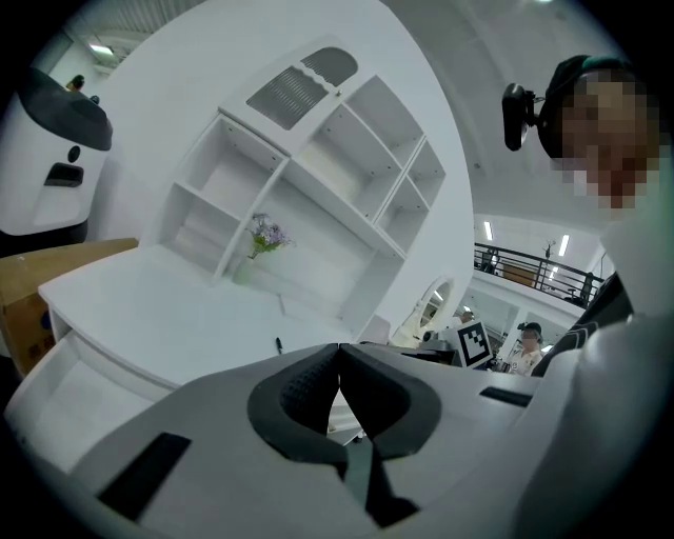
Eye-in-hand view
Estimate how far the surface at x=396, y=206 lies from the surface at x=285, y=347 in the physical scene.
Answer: 1.015 m
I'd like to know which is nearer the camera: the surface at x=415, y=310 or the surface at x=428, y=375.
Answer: The surface at x=428, y=375
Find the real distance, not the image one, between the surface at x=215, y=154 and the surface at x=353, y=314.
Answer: 1.043 m
